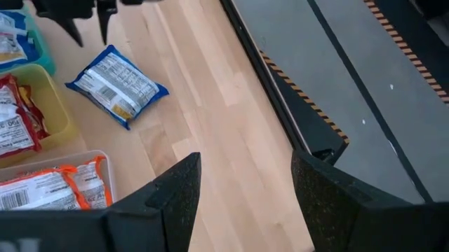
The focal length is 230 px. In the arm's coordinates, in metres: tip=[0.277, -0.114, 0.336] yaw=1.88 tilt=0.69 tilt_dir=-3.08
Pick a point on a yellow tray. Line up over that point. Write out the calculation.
Yellow tray: pixel (31, 74)
Going straight down, the gripper lands at: (193, 187)
Gap right in the image ≈ -0.283 m
Gap up in the image ≈ 0.178 m
Image right, in the arm's axes = (cos(yaw), sin(yaw)) = (cos(1.88), sin(1.88)) = (-0.304, 0.953)
Image up, in the arm's axes = (-sin(yaw), cos(yaw)) = (-0.953, -0.304)
Move = gap right × image right + gap up × image up = -0.283 × (-0.304, 0.953) + 0.178 × (-0.953, -0.304) = (-0.084, -0.324) m
Goal = tip + move = (0.277, -0.114) + (-0.084, -0.324) = (0.193, -0.438) m
Distance to move = √((-0.084)² + (-0.324)²) = 0.335 m
Lined up already (within 0.02 m)? 0.335 ≥ 0.02, so no
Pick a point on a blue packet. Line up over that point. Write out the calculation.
Blue packet: pixel (111, 81)
Going straight down, the gripper lands at: (193, 187)
Gap right in the image ≈ -0.164 m
Gap up in the image ≈ 0.186 m
Image right, in the arm's axes = (cos(yaw), sin(yaw)) = (cos(1.88), sin(1.88)) = (-0.304, 0.953)
Image up, in the arm's axes = (-sin(yaw), cos(yaw)) = (-0.953, -0.304)
Move = gap right × image right + gap up × image up = -0.164 × (-0.304, 0.953) + 0.186 × (-0.953, -0.304) = (-0.127, -0.213) m
Goal = tip + move = (0.277, -0.114) + (-0.127, -0.213) = (0.150, -0.327) m
Distance to move = √((-0.127)² + (-0.213)²) = 0.248 m
Lined up already (within 0.02 m)? 0.248 ≥ 0.02, so no
